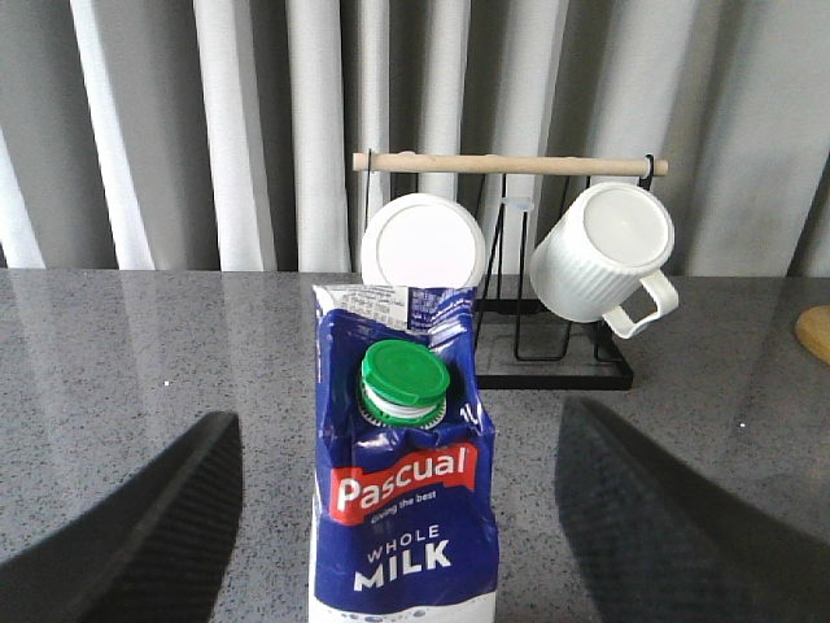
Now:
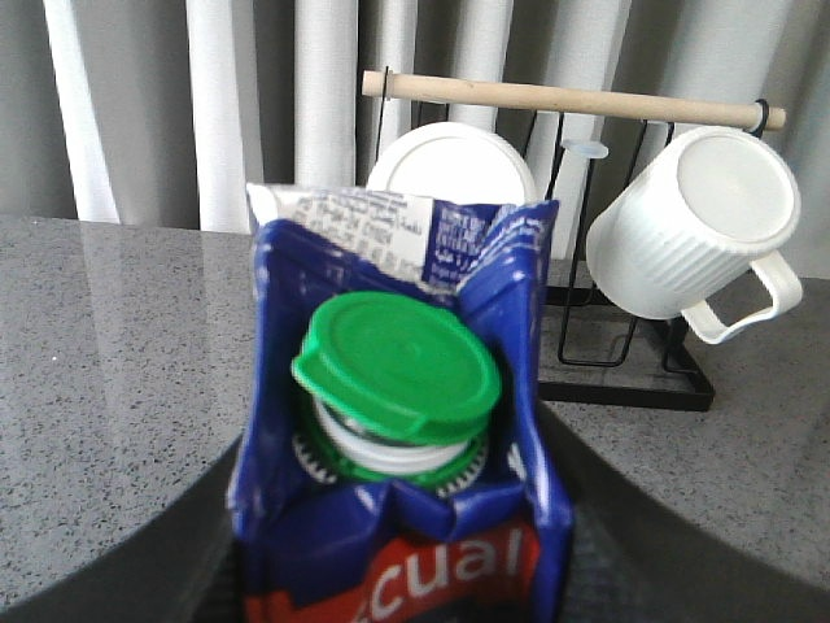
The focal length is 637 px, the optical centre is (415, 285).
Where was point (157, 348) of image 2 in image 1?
[205, 370]
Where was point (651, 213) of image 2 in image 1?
[569, 247]
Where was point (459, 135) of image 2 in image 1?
[426, 203]
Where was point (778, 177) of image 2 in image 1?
[657, 215]
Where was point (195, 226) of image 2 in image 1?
[216, 267]
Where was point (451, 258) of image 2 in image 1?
[421, 316]
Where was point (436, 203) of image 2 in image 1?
[410, 289]
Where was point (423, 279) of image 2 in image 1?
[408, 328]
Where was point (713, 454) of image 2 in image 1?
[631, 421]
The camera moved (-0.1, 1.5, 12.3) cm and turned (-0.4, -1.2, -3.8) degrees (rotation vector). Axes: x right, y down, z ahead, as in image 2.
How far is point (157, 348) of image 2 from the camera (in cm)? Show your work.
Same point in image 1: (205, 370)
Lens distortion: small
Without the rotation = (205, 370) rotated by (0.4, 1.2, 3.8) degrees = (215, 351)
Parallax in x = 215 − 157 = 58 px
Pixels from centre = 215 − 415 = -200 px
Depth = (focal length × move right − pixels from centre × move ahead) / parallax = (637 × (-0.1) − (-200) × 12.3) / 58 = (-63.7 − (-2460)) / 58 = 2396.3 / 58 = 41.3 cm
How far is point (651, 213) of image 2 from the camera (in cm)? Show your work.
Same point in image 1: (569, 247)
Lens distortion: small
Without the rotation = (569, 247) rotated by (0.4, 1.2, 3.8) degrees = (586, 253)
Parallax in x = 586 − 651 = -65 px
Pixels from centre = 586 − 415 = 171 px
Depth = (focal length × move right − pixels from centre × move ahead) / parallax = (637 × (-0.1) − 171 × 12.3) / (-65) = (-63.7 − 2103.3) / (-65) = -2167 / (-65) = 33.3 cm
